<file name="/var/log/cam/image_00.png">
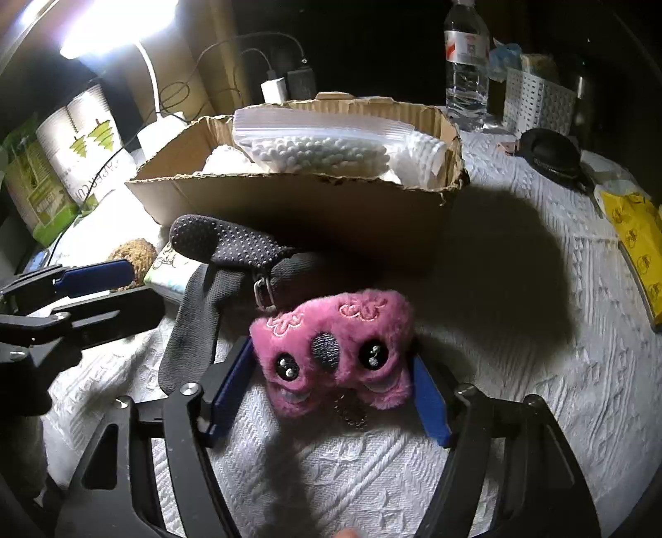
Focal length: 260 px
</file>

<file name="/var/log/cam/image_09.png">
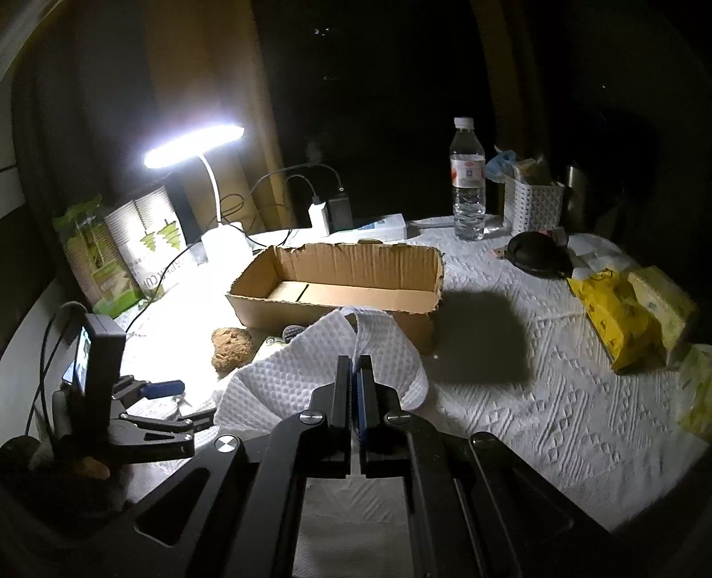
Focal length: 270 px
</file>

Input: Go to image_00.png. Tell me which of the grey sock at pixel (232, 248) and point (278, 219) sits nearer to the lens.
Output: The grey sock at pixel (232, 248)
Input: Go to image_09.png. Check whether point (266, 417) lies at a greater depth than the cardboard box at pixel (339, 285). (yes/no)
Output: No
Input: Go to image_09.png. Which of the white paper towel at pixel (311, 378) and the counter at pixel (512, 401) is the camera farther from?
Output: The counter
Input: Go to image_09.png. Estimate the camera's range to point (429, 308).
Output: Approx. 344 mm
